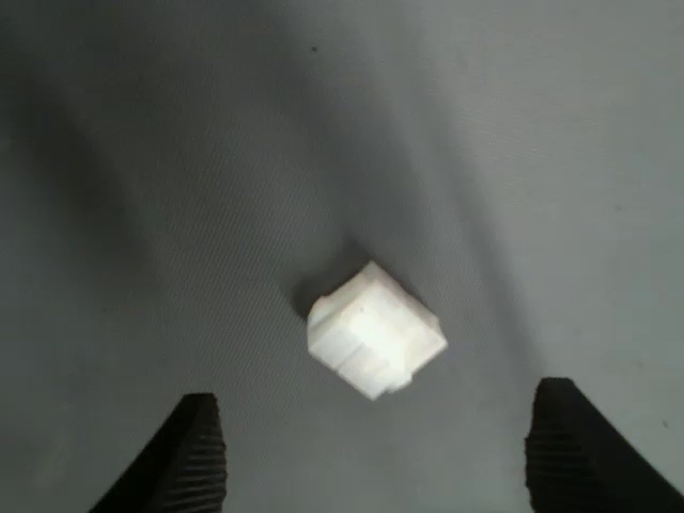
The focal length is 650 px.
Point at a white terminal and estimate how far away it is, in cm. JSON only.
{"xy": [371, 333], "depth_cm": 14.9}
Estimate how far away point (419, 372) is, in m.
0.169
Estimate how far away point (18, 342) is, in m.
0.159
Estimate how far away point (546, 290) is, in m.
0.161
